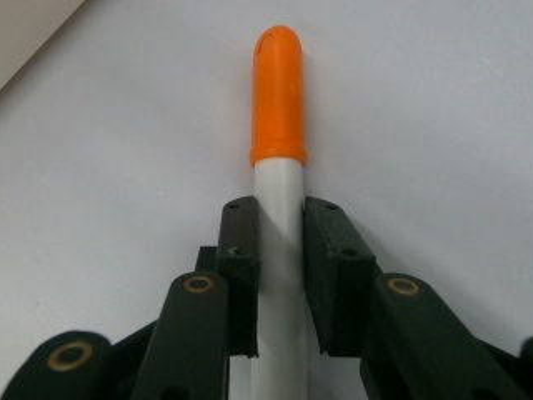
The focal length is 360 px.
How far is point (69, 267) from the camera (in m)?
0.12
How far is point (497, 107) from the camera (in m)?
0.12
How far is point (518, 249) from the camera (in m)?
0.11
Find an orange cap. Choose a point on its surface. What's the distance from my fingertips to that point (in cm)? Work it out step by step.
Where the fingertips would meet: at (271, 221), depth ≈ 11.2 cm
Orange cap: at (277, 142), depth ≈ 9.2 cm
Ahead = object depth − fingertip depth = 9.2 − 11.2 = -2.0 cm
Right of the fingertips ≈ 0.0 cm
Down from the fingertips ≈ -2.1 cm
Straight-line distance = √(ahead² + right² + down²) = √((-2.0)² + 0.0² + (-2.1)²) = 2.9 cm
